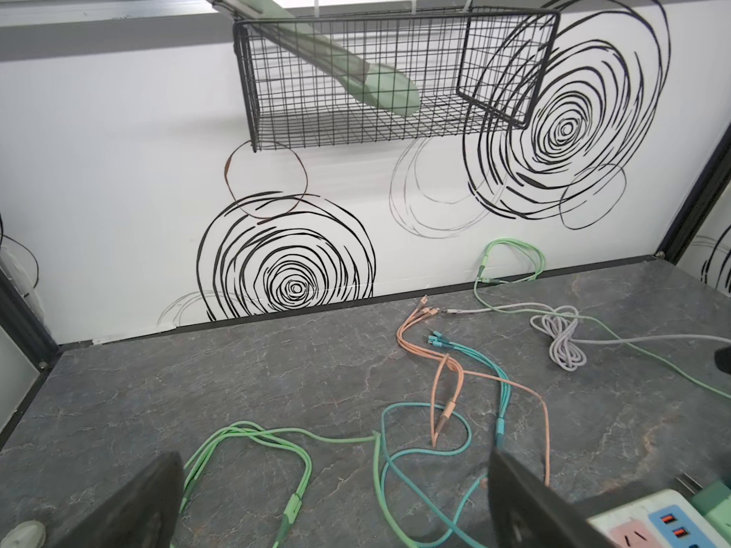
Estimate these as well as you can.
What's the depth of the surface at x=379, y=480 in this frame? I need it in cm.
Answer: 35.7
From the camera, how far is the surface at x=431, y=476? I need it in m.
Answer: 0.364
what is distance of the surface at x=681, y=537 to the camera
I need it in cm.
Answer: 30.9
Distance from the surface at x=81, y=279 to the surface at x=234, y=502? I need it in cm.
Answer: 42.4
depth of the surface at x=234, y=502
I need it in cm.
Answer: 33.4
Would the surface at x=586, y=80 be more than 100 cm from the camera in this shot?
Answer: no
